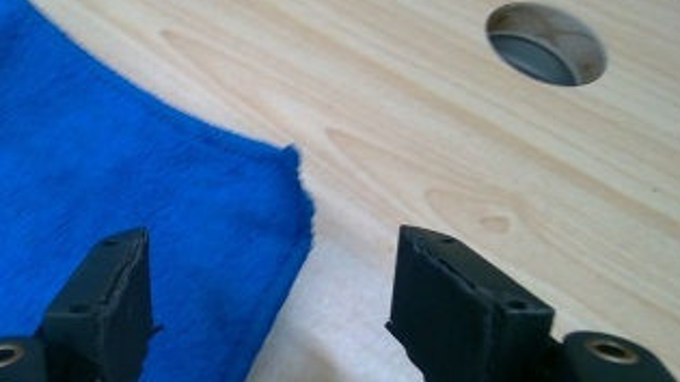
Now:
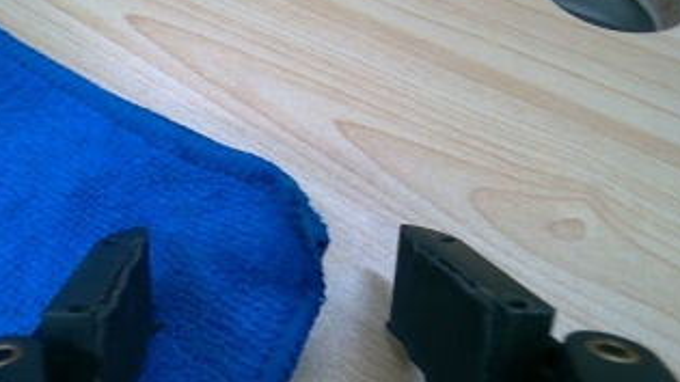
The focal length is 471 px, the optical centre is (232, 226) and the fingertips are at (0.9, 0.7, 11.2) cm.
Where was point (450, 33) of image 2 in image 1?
[418, 71]
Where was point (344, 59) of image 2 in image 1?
[335, 82]
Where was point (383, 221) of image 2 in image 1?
[358, 207]
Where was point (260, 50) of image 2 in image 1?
[268, 69]
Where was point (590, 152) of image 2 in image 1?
[517, 169]
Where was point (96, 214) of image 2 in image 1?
[129, 188]
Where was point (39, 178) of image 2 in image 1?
[86, 153]
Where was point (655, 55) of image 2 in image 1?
[570, 103]
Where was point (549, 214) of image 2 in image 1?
[483, 212]
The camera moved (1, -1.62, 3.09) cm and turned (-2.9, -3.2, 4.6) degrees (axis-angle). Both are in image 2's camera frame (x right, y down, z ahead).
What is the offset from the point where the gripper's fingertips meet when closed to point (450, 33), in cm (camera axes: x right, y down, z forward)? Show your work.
Match in image 1: (418, 71)
Lens distortion: small
Without the rotation = (418, 71) rotated by (2.9, 3.2, -4.6) degrees = (438, 24)
Shift in x = 438 - 450 = -12 px
Pixels from centre = 438 - 232 = 206 px
Depth = (focal length * move right - pixels from centre * move ahead) / shift = (471 * 1 - 206 * 3.09) / (-12) = (471 - 636.54) / (-12) = -165.54 / (-12) = 13.8 cm
Right of the camera = (x - centre x) * depth / focal length = (450 - 232) * 13.8 / 471 = 6.4 cm
Down from the camera = (y - centre y) * depth / focal length = (33 - 226) * 13.8 / 471 = -5.7 cm
Offset = (right, down, depth) - fingertips = (6.4, -5.7, 13.8) - (0.9, 0.7, 11.2) = (5.5, -6.4, 2.6) cm
Between the fingers? no
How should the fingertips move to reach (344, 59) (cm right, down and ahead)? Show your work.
Match in image 1: (335, 82)
Lens distortion: small
Without the rotation = (335, 82) rotated by (2.9, 3.2, -4.6) degrees = (352, 44)
Shift in y = 44 - 59 = -15 px
Pixels from centre = 44 - 226 = -182 px
Depth = (focal length * move down - pixels from centre * move ahead) / shift = (471 * (-1.62) - (-182) * 3.09) / (-15) = (-763.02 - (-562.38)) / (-15) = -200.64 / (-15) = 13.4 cm
Right of the camera = (x - centre x) * depth / focal length = (344 - 232) * 13.4 / 471 = 3.2 cm
Down from the camera = (y - centre y) * depth / focal length = (59 - 226) * 13.4 / 471 = -4.8 cm
Offset = (right, down, depth) - fingertips = (3.2, -4.8, 13.4) - (0.9, 0.7, 11.2) = (2.3, -5.5, 2.2) cm
Between the fingers? no
